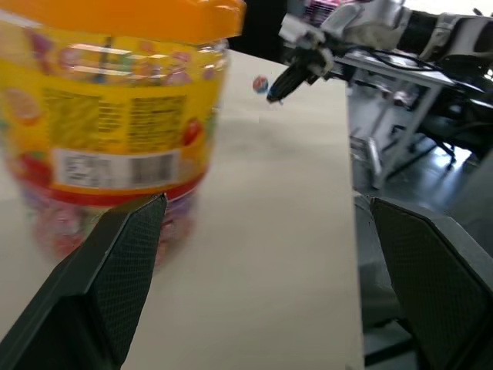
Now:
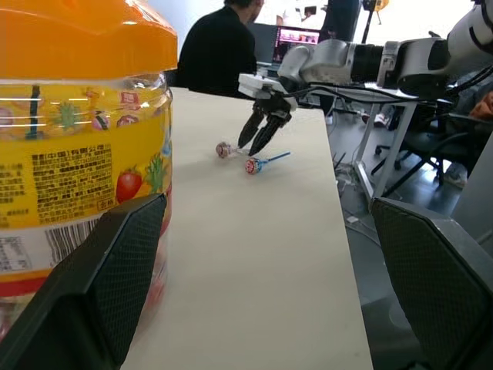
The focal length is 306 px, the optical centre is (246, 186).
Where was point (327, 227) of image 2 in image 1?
[335, 193]
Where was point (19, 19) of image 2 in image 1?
out of view
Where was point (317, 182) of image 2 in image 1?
[331, 151]
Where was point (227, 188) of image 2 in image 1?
[247, 147]
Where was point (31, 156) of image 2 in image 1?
[130, 99]
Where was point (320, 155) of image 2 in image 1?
[336, 126]
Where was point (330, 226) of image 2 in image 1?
[337, 192]
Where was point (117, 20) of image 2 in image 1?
out of view
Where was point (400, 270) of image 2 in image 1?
on the gripper
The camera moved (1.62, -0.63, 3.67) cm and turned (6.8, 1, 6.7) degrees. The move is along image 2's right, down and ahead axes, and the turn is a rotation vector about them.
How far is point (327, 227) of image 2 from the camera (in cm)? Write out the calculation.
Same point in image 1: (335, 193)
Lens distortion: small
With the camera's turn undone = (335, 193) rotated by (-6.8, -1, -6.7) degrees = (332, 219)
Parallax in y = 219 - 227 = -8 px, too small to triangulate
Depth ≈ 36.6 cm
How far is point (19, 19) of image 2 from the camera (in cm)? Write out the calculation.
Same point in image 1: out of view, so can't triangulate
Depth ≈ 8.8 cm
